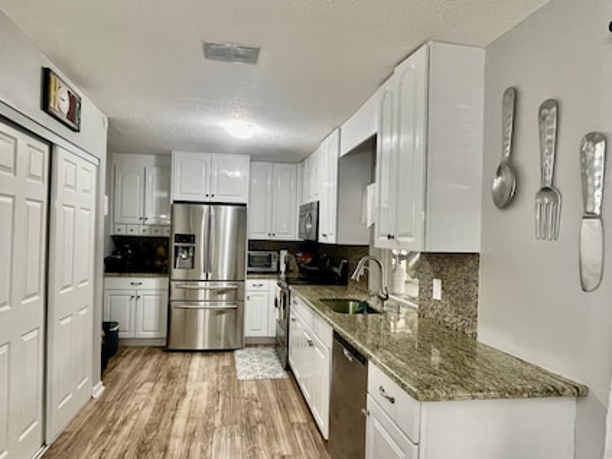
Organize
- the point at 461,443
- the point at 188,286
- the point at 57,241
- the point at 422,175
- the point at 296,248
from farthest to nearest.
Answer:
the point at 296,248 → the point at 188,286 → the point at 57,241 → the point at 422,175 → the point at 461,443

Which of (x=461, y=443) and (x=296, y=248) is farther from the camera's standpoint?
(x=296, y=248)

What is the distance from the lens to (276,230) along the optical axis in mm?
5276

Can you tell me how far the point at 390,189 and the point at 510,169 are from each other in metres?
0.68

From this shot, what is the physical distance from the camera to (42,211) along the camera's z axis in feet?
7.69

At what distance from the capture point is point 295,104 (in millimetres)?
3025

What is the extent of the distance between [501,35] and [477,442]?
1.79 metres

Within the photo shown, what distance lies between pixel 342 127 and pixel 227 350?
9.45 ft

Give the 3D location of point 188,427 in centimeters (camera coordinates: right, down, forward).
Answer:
(-84, 140, 276)

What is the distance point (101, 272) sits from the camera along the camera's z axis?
332cm

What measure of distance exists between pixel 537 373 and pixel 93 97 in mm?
3162

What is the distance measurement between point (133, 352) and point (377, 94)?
3803 millimetres

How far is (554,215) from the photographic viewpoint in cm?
162

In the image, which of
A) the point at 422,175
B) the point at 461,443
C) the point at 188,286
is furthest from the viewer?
the point at 188,286

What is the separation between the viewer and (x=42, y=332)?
7.68ft

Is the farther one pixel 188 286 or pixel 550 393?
pixel 188 286

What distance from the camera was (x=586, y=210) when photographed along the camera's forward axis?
146cm

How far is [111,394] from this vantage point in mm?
3281

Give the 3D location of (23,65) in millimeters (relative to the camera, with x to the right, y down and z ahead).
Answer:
(-1444, -835, 1993)

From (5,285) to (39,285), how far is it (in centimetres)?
37

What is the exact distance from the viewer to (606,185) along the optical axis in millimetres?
1418

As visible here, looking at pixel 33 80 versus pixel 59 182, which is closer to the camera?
pixel 33 80

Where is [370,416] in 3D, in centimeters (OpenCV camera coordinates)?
(28, 83, 178)
